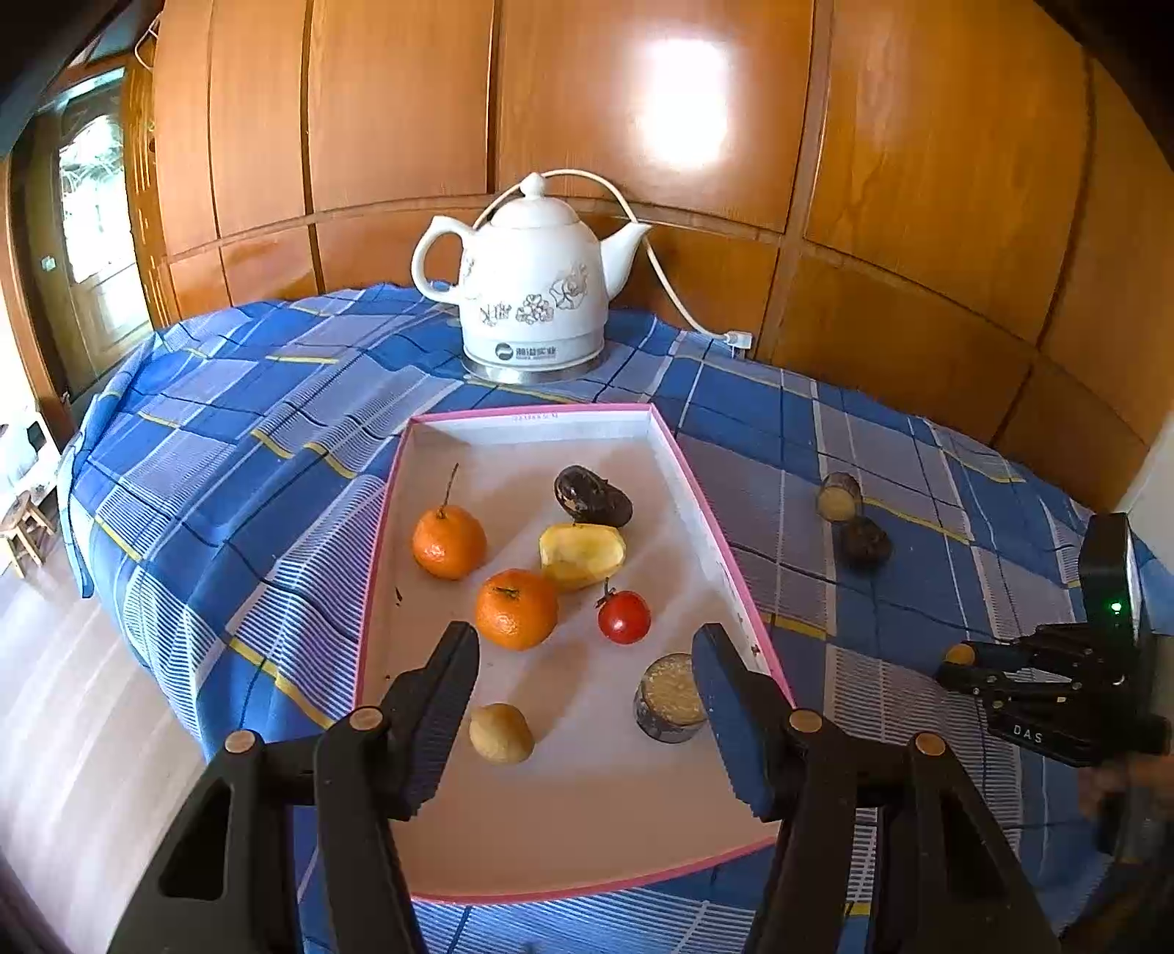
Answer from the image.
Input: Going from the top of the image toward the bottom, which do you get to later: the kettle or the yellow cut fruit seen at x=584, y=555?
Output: the yellow cut fruit
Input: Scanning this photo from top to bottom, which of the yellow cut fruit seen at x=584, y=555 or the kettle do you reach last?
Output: the yellow cut fruit
